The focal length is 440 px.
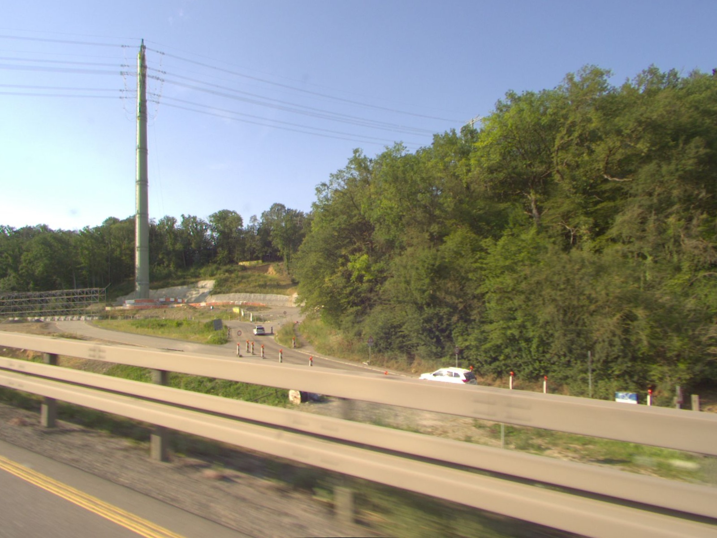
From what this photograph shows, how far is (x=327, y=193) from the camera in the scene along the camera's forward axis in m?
58.9

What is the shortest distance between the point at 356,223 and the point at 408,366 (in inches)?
852

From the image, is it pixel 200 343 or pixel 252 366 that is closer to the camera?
pixel 252 366

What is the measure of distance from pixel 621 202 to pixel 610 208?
2750mm

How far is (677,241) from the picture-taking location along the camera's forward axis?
40.7 m

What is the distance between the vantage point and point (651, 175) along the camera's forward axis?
37.1m

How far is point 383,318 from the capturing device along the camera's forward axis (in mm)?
44942

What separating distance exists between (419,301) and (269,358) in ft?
62.6

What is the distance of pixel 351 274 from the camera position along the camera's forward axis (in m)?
63.9

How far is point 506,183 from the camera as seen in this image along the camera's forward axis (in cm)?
7344

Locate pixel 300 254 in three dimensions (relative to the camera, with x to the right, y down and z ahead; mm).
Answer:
(-8589, -2029, 64237)

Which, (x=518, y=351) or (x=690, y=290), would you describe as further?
(x=690, y=290)

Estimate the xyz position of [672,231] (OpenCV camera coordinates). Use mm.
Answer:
(30412, -3502, 43671)

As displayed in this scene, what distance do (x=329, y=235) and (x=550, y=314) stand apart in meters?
35.4

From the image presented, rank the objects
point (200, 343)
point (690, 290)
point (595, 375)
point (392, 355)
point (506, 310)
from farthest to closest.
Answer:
1. point (200, 343)
2. point (392, 355)
3. point (690, 290)
4. point (506, 310)
5. point (595, 375)

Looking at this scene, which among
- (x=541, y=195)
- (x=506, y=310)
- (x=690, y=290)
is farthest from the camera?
(x=541, y=195)

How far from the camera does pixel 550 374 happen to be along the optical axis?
32.4 meters

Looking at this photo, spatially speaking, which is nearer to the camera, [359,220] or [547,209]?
[547,209]

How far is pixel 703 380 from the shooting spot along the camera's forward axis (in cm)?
2934

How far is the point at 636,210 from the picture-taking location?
38.4 metres

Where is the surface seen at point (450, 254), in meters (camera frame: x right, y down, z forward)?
(8.26, -1.26, 40.11)

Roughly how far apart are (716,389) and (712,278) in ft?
43.0

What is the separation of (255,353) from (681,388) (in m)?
40.5
